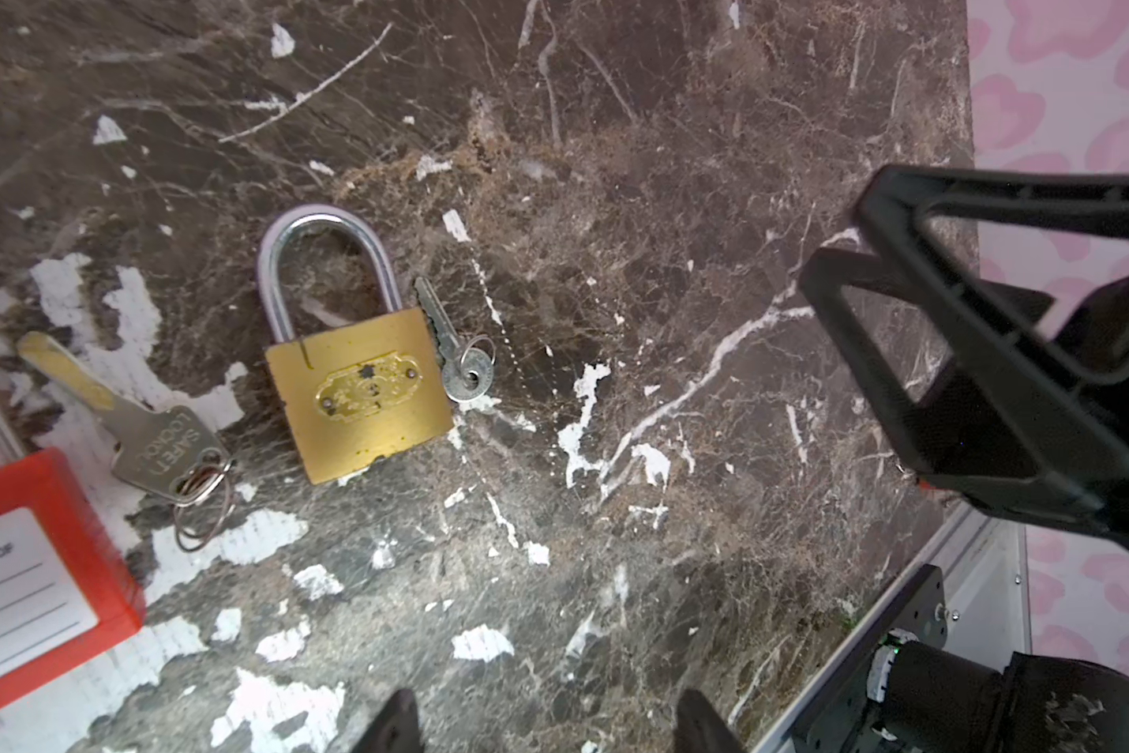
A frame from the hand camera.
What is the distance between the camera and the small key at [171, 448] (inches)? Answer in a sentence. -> The small key at [171, 448] sits 5.7 in from the camera.
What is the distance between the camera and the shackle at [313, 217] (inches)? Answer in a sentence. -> The shackle at [313, 217] sits 6.0 in from the camera.
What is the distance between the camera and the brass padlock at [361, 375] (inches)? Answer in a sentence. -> The brass padlock at [361, 375] sits 6.1 in from the camera.
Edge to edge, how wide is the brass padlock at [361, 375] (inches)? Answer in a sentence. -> The breadth of the brass padlock at [361, 375] is about 1.7 in.
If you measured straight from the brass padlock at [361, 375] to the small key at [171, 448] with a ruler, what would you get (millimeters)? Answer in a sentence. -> The distance of the brass padlock at [361, 375] from the small key at [171, 448] is about 52 mm.
